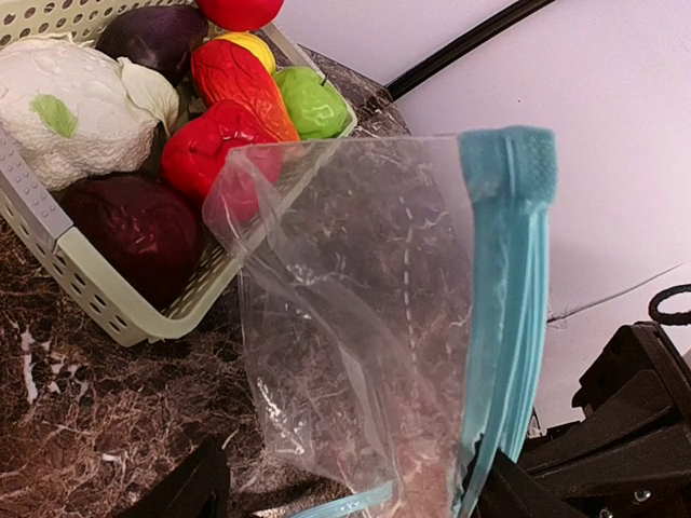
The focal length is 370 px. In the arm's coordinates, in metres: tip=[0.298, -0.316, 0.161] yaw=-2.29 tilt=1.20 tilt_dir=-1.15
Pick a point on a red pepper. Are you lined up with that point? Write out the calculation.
Red pepper: pixel (221, 146)
Spot straight below the gripper: (158, 454)
Gap right in the image ≈ -0.032 m (measured in the arm's xy plane; from this camera angle, the point appears right of the landing spot)
Gap up in the image ≈ 0.158 m
Image right, in the arm's axes = (cos(yaw), sin(yaw)) = (cos(-2.29), sin(-2.29)) = (-0.659, -0.752)
Image up, in the arm's axes = (-sin(yaw), cos(yaw)) = (0.752, -0.659)
Move = gap right × image right + gap up × image up = -0.032 × (-0.659, -0.752) + 0.158 × (0.752, -0.659) = (0.140, -0.080) m
Target = tip + move = (0.298, -0.316) + (0.140, -0.080) = (0.438, -0.396) m
Distance to move = √(0.140² + (-0.080)²) = 0.161 m
Lined up (within 0.02 m)? 0.161 ≥ 0.02, so no
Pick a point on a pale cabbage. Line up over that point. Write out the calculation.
Pale cabbage: pixel (76, 108)
Spot straight below the gripper: (158, 454)
Gap right in the image ≈ -0.111 m
Gap up in the image ≈ 0.126 m
Image right, in the arm's axes = (cos(yaw), sin(yaw)) = (cos(-2.29), sin(-2.29)) = (-0.659, -0.752)
Image up, in the arm's axes = (-sin(yaw), cos(yaw)) = (0.752, -0.659)
Move = gap right × image right + gap up × image up = -0.111 × (-0.659, -0.752) + 0.126 × (0.752, -0.659) = (0.168, 0.000) m
Target = tip + move = (0.298, -0.316) + (0.168, 0.000) = (0.466, -0.316) m
Distance to move = √(0.168² + 0.000²) = 0.168 m
Lined up to begin with (within 0.02 m)? 0.168 ≥ 0.02, so no
